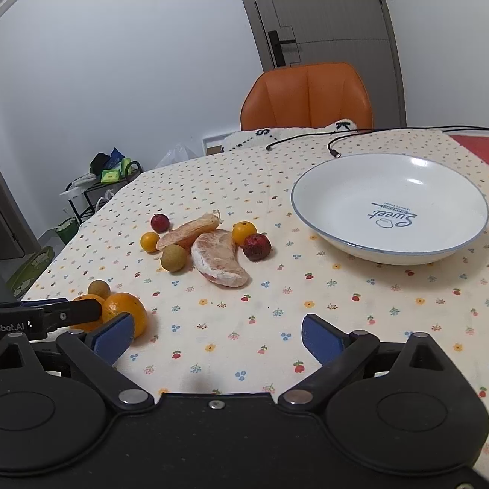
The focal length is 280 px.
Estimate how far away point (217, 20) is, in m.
1.31
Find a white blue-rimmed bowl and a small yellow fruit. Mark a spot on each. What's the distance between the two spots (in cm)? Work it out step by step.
White blue-rimmed bowl: at (395, 209), depth: about 26.1 cm
Small yellow fruit: at (242, 230), depth: about 28.1 cm
Gap in the image plane: about 17.0 cm
Depth gap = 28.1 - 26.1 = 2.0 cm
Straight-line distance = sqrt(gap in the image plane^2 + depth gap^2) = sqrt(17.0^2 + 2.0^2) = 17.1 cm
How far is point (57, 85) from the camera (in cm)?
167.4
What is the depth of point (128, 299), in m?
0.22
